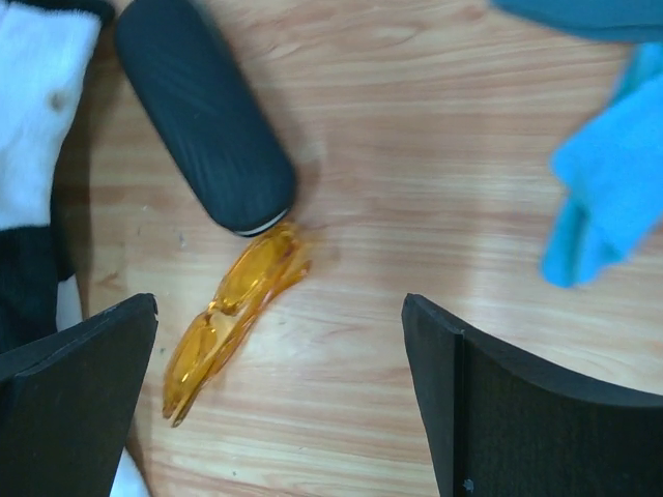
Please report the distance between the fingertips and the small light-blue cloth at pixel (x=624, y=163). 18.6 cm.
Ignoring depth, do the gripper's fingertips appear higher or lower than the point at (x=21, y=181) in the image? Lower.
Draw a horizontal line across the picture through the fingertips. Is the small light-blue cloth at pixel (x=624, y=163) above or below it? Above.
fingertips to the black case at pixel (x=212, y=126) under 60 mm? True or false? False.
